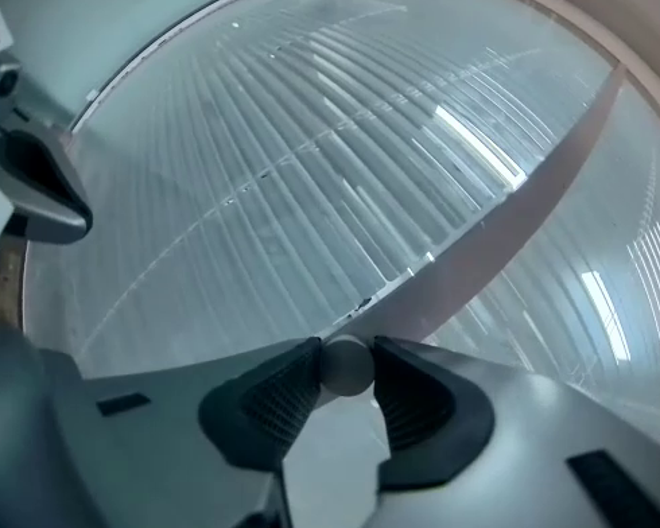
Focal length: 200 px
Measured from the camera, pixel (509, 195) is 4.3 inches away.
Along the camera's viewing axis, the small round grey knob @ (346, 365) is 4.4 inches out.
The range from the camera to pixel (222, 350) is 6.1 inches.
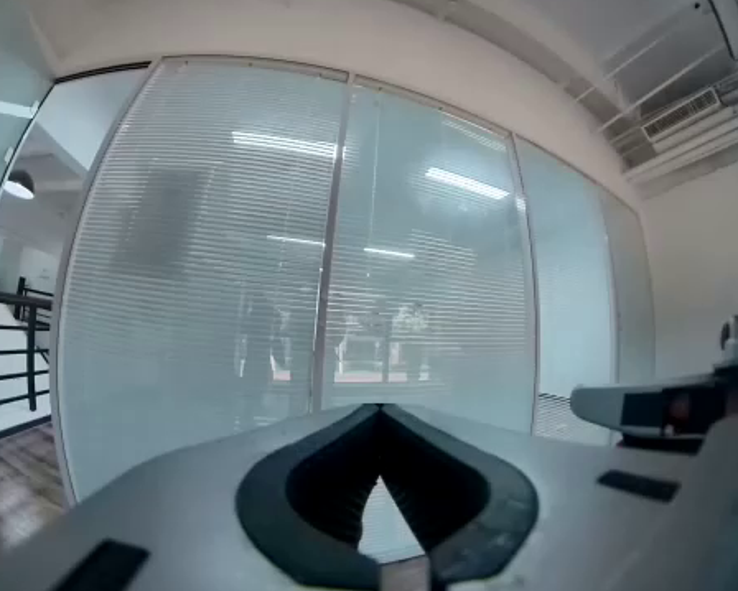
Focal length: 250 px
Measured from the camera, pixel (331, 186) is 40.3 inches away.
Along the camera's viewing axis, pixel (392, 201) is 43.0 inches out.
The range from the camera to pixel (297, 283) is 37.3 inches.
